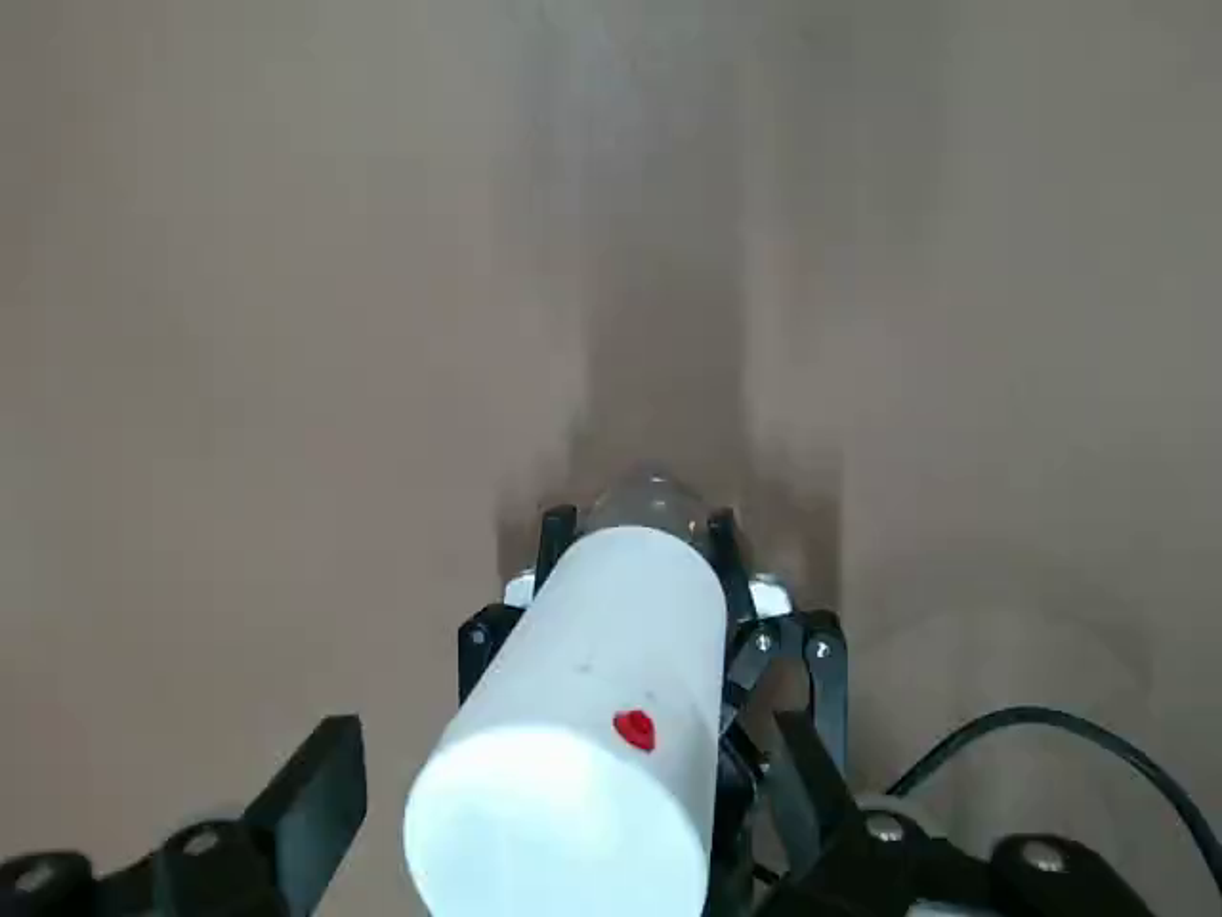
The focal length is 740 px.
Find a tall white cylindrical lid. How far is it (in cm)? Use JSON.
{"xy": [562, 797], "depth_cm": 13.3}
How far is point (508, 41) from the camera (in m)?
0.272
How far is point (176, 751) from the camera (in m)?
0.364
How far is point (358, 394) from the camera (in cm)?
31.1
